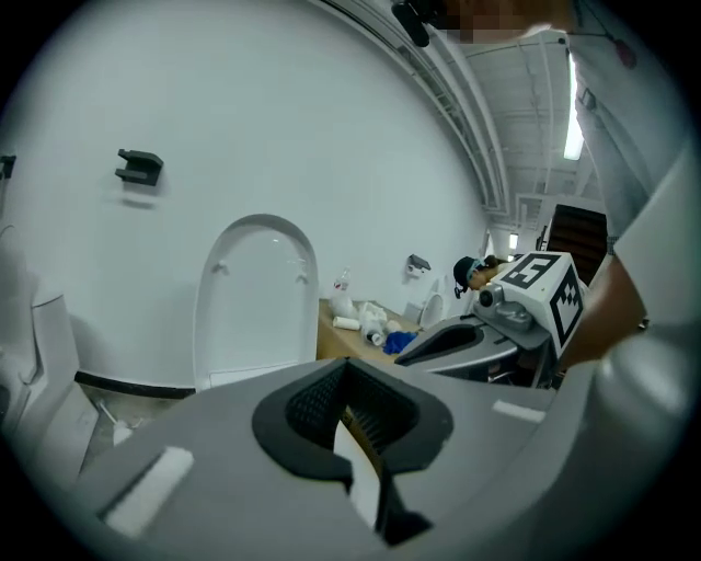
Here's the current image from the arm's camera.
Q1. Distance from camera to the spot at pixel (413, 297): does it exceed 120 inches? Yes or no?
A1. No.

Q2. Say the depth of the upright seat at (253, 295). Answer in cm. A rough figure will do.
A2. Approx. 45 centimeters.

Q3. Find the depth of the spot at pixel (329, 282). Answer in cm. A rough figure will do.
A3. Approx. 90 centimeters.

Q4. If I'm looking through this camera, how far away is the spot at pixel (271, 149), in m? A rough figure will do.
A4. Approx. 0.56 meters.

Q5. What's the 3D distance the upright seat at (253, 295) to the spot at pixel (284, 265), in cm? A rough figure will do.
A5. Approx. 13 centimeters.

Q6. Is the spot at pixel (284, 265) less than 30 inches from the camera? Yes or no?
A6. Yes.

